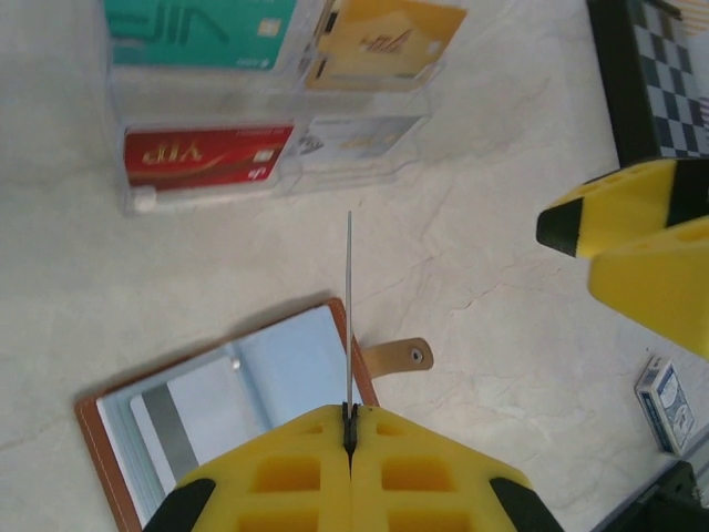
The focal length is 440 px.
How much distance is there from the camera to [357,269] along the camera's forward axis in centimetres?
31.1

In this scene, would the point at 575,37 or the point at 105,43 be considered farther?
the point at 575,37

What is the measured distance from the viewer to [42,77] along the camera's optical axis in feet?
0.737

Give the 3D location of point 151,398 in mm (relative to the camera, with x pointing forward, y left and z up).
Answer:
(219, 100, -66)

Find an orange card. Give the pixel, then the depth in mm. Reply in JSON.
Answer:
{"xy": [383, 45], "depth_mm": 254}

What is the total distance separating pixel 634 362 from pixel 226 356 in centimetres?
47.1

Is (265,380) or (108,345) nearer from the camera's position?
(108,345)

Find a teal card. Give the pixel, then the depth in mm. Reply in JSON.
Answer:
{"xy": [204, 17], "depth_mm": 203}

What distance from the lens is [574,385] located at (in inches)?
16.79

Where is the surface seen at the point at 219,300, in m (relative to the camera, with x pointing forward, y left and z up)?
(0.257, 0.076, -0.020)

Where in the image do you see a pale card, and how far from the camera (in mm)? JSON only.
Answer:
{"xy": [361, 140], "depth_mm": 294}

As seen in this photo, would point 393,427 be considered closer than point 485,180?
Yes

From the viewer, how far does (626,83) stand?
1.765 feet

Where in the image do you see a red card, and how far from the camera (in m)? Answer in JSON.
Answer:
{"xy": [204, 155], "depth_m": 0.229}

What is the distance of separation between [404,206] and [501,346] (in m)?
0.151

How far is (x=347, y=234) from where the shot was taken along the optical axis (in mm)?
310

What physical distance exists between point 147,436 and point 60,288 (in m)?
0.086

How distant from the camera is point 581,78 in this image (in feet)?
1.737

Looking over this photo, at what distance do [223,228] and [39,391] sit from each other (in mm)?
124

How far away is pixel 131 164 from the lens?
0.212m

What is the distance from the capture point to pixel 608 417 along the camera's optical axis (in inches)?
17.68
